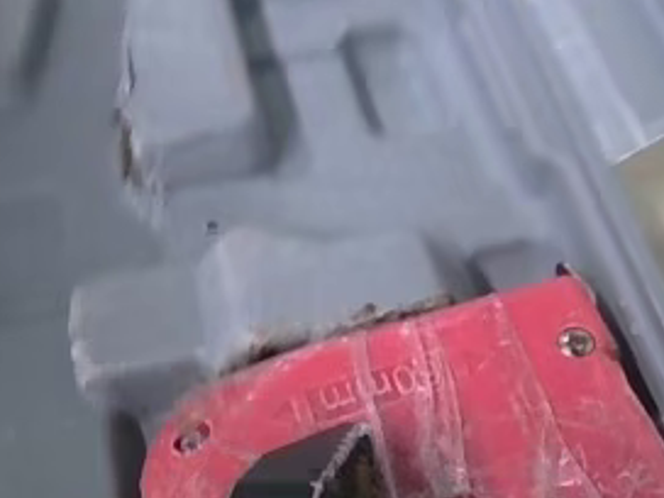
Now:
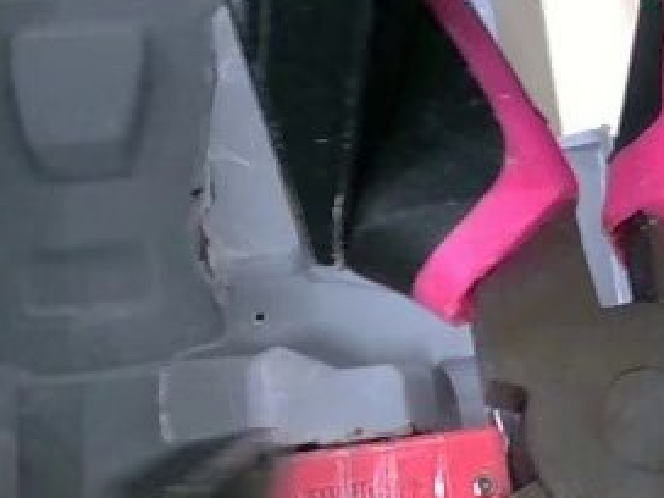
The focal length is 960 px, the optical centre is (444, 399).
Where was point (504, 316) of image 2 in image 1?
moved
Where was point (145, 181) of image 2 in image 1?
[46, 110]
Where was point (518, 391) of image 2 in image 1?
moved
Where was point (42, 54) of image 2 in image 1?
out of view
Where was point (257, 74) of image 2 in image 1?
on the gripper
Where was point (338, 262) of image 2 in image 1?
on the gripper
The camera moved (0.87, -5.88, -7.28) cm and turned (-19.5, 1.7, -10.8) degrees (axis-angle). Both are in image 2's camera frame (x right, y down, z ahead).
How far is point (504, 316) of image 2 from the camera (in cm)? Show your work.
In image 1: it moved, so can't triangulate
Estimated depth ≈ 8.5 cm
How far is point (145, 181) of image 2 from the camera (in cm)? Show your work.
In image 1: (46, 110)
Lens distortion: small
Without the rotation = (46, 110) rotated by (19.5, -1.7, 10.8) degrees = (36, -407)
Shift in y = -407 − 181 = -588 px
Pixels from centre = -407 − 399 = -806 px
Depth = (focal length × move down − pixels from centre × move ahead) ÷ shift = (960 × (-5.88) − (-806) × (-7.28)) ÷ (-588) = (-5644.8 − 5867.68) ÷ (-588) = -11512.48 ÷ (-588) = 19.6 cm
